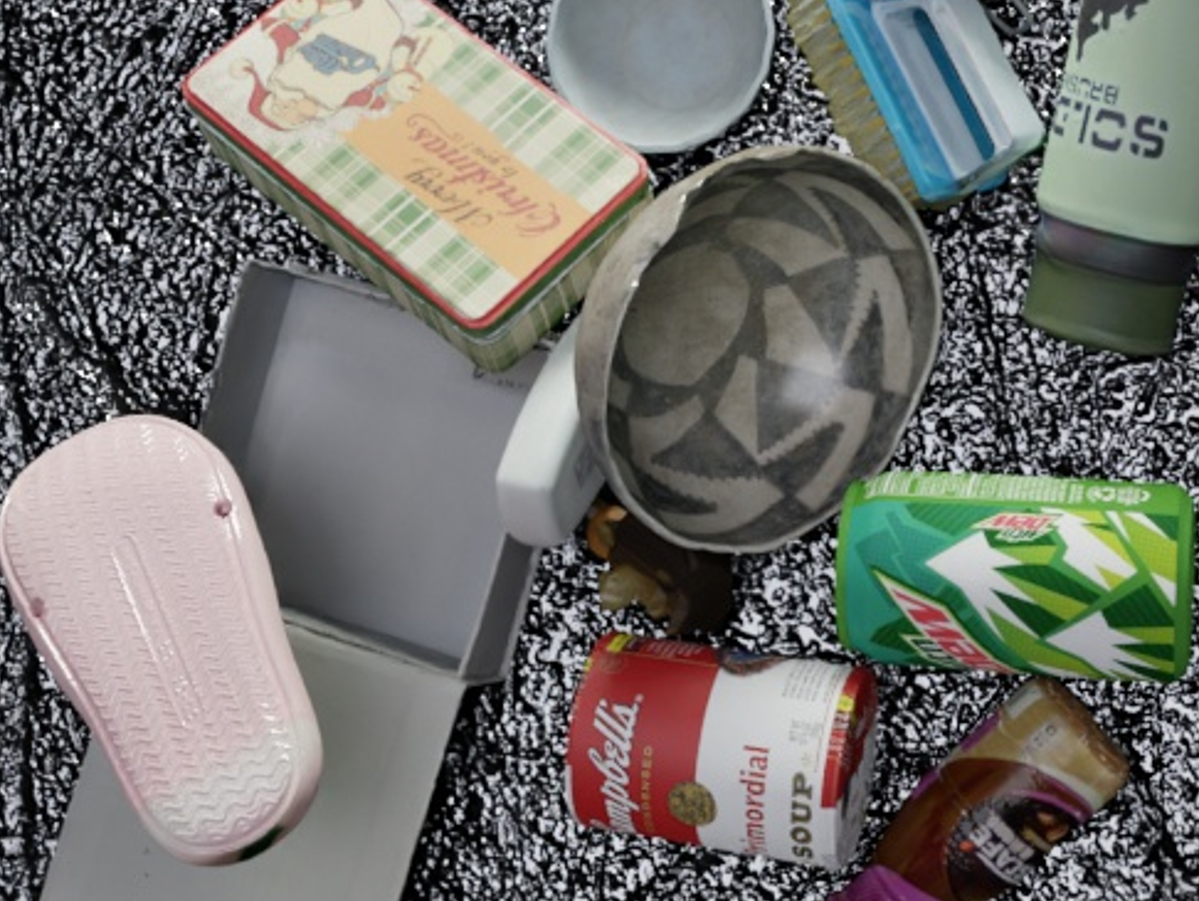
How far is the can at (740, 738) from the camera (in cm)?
97.5
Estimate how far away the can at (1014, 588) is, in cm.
95.6
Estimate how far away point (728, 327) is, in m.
0.931
